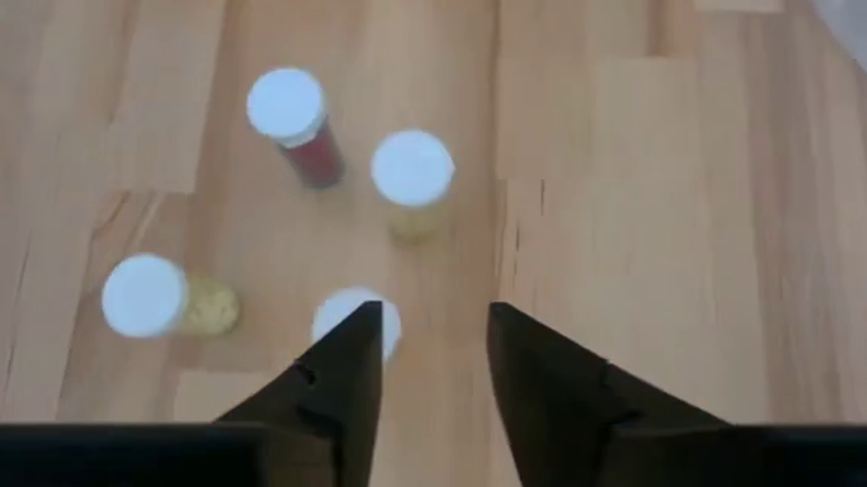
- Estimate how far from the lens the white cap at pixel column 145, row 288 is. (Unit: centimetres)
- Its depth is about 15.7 cm.
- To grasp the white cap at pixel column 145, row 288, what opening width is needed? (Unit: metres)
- My estimate is 0.027 m.
